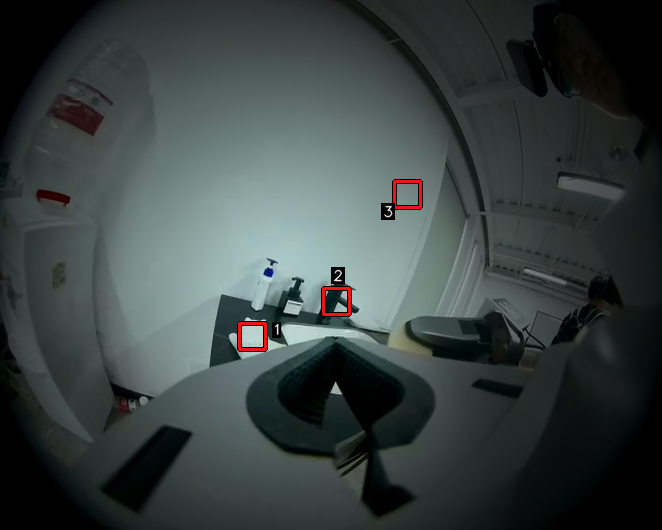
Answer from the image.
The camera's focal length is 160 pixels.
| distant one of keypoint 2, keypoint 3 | keypoint 3 |
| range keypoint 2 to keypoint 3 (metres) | 0.755 |
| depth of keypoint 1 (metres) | 0.254 |
